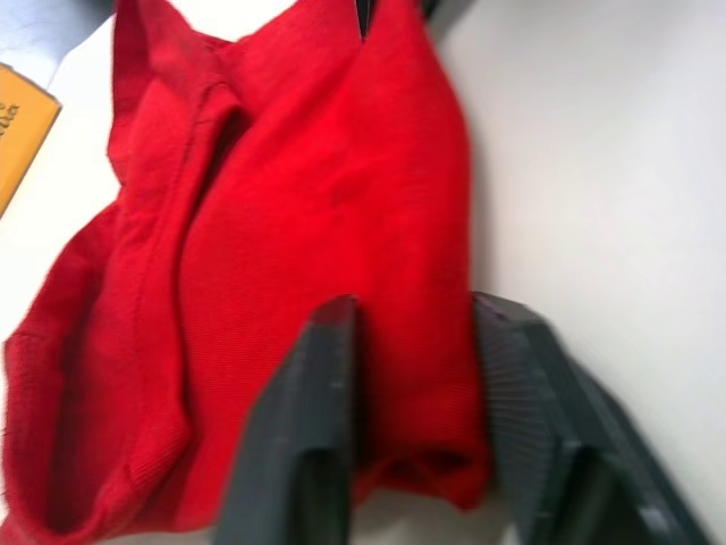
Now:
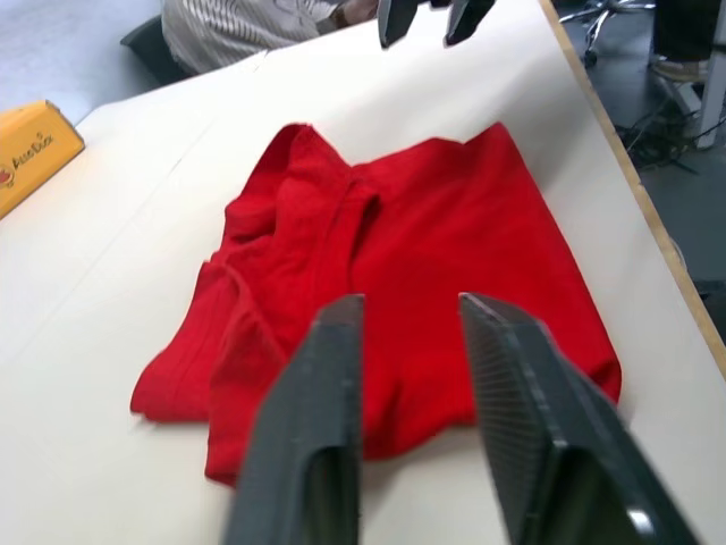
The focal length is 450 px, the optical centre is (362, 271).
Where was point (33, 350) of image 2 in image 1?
hidden
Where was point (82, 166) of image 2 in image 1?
[64, 129]
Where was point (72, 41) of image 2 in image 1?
out of view
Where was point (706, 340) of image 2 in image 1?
out of view
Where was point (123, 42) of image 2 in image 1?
out of view
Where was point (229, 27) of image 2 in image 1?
out of view
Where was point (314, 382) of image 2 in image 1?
on the gripper
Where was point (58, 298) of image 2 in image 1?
hidden
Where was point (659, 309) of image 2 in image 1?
out of view
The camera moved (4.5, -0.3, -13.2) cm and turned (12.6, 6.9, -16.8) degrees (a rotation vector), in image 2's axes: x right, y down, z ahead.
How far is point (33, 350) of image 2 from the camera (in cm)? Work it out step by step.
In image 1: hidden, so can't triangulate
Depth by eye ≈ 30.2 cm
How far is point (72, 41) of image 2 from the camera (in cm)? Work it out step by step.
In image 1: out of view, so can't triangulate
Depth by eye ≈ 81.5 cm
